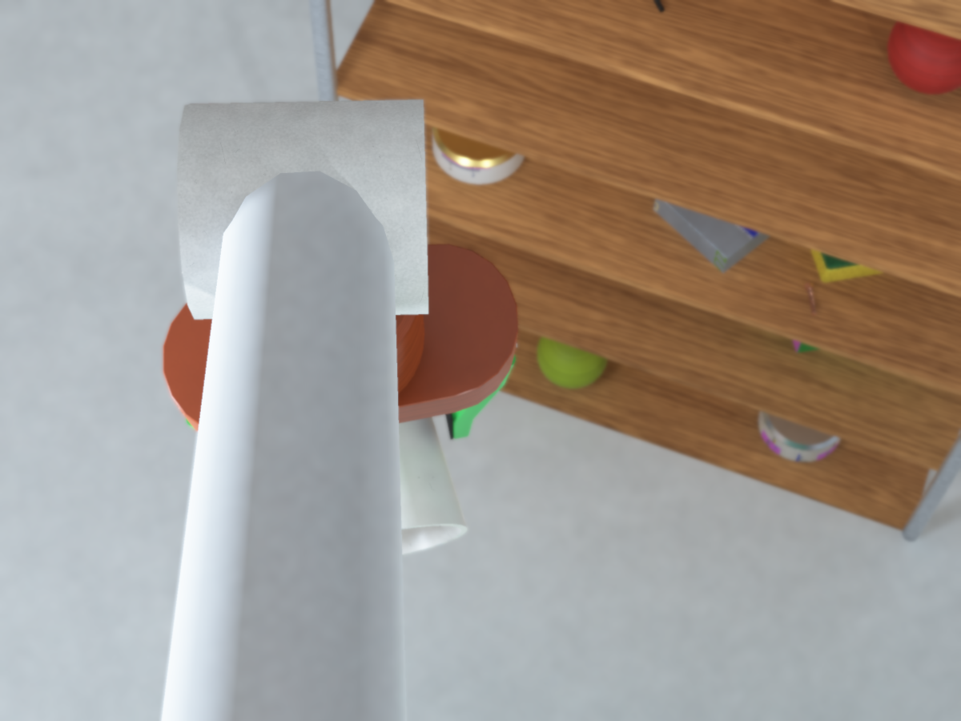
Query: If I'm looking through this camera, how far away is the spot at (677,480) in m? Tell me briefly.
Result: Roughly 1.72 meters from the viewpoint.
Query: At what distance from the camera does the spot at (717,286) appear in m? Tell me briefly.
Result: Maybe 1.50 meters.
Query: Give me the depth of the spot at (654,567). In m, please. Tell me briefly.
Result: Estimated at 1.68 meters.
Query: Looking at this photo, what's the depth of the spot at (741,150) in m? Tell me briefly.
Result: Looks like 1.40 meters.
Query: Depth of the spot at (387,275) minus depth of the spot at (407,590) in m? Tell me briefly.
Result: Something like -1.21 meters.
